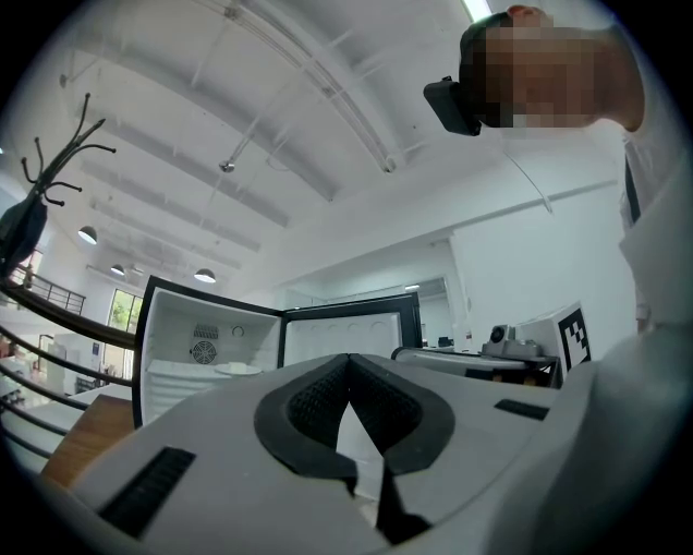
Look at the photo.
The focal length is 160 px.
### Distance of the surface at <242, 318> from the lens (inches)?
About 23.5 in.

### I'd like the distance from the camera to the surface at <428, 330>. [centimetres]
About 380.6 cm.

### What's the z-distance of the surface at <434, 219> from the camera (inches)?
About 80.5 in.

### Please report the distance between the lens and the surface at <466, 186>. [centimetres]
About 182.6 cm.

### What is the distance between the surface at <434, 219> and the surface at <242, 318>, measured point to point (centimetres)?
About 238.9 cm.

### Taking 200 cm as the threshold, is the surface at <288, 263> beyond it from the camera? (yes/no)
Yes.

